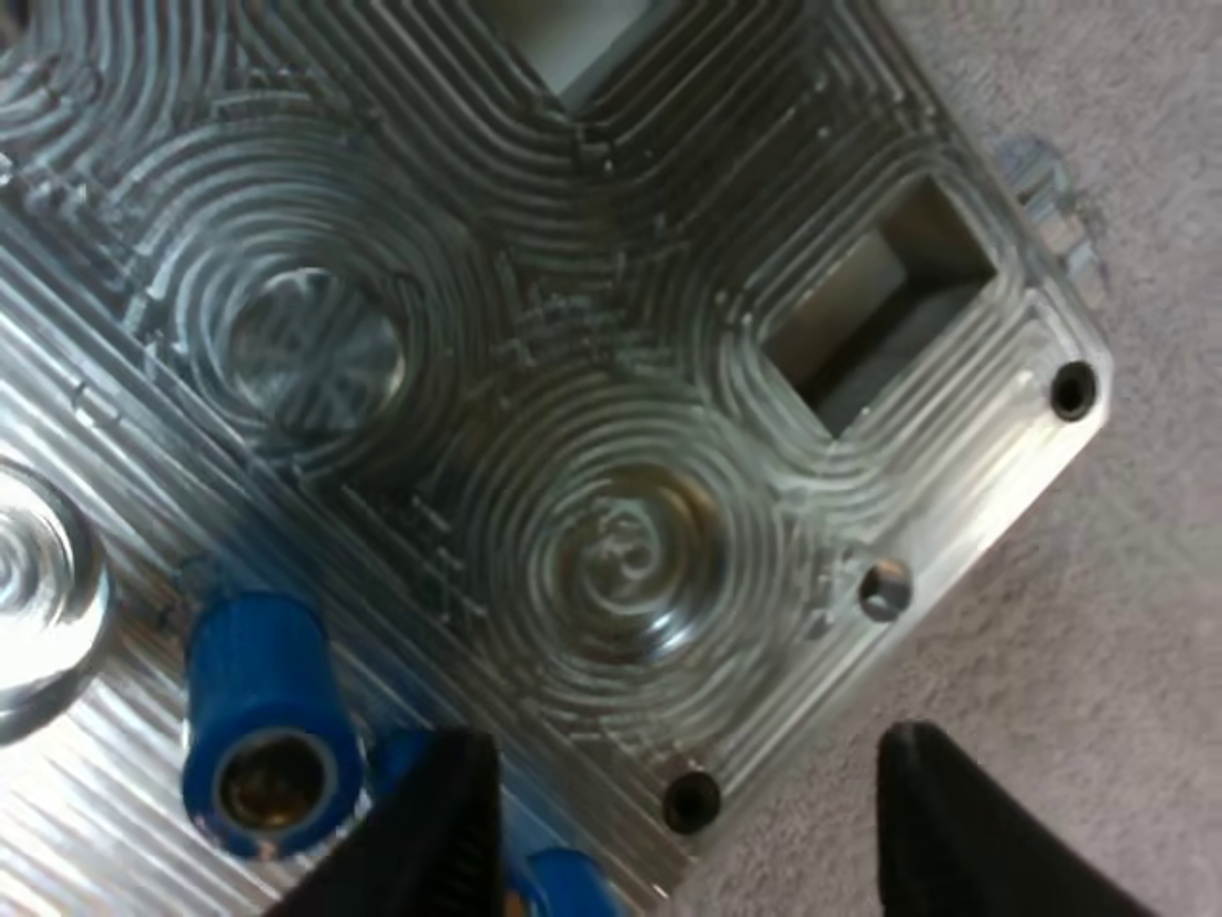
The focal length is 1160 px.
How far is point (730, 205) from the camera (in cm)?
17.1
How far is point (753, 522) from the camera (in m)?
0.182
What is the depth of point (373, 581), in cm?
16.4
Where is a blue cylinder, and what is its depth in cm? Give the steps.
Location: (273, 772)
Opposite edges: (189, 726), (352, 726)
Apparent span = 352 - 189 = 163 px
Real span: about 1.9 cm
Depth = focal length * real span / apparent span = 1160 * 1.9 / 163 = 13.5 cm
